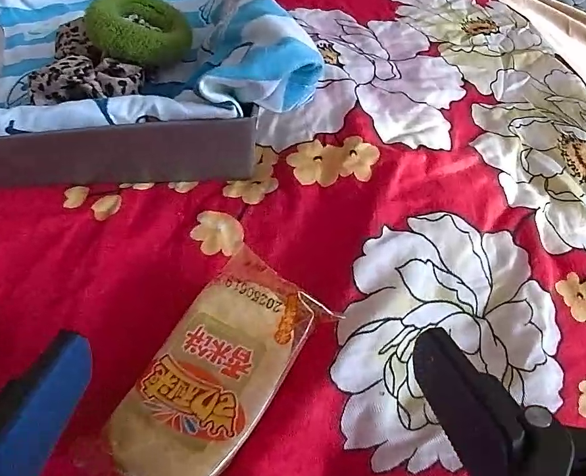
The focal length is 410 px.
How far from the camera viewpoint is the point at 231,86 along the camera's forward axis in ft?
0.48

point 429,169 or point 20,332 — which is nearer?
point 20,332

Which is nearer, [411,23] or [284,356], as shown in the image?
[284,356]

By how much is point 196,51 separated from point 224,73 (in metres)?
0.08

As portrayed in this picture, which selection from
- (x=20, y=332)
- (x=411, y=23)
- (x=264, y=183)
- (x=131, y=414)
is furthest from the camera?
(x=411, y=23)

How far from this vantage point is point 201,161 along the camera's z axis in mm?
175

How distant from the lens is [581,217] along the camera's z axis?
0.18 metres

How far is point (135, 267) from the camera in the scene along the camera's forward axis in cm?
15.5

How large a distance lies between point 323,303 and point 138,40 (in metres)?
0.15

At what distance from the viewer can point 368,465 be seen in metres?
0.12

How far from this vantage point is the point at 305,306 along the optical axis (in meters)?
0.13

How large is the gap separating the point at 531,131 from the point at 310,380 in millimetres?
213

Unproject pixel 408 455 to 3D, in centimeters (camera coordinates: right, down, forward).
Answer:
(4.2, 7.6, 12.3)

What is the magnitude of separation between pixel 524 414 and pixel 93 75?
0.691 ft

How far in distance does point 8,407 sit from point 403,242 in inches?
5.73

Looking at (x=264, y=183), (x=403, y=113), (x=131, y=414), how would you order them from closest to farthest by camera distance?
(x=131, y=414) < (x=264, y=183) < (x=403, y=113)

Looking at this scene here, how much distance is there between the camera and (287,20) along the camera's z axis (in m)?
0.16

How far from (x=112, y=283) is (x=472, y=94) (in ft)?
0.79

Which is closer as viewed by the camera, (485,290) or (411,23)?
(485,290)

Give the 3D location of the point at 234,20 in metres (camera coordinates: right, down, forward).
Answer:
(-0.026, -0.104, 0.171)

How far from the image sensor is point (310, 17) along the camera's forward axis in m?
0.27

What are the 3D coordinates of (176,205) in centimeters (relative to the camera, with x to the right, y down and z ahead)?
(-5.2, -1.4, 17.5)

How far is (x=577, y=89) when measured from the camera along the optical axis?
238 millimetres
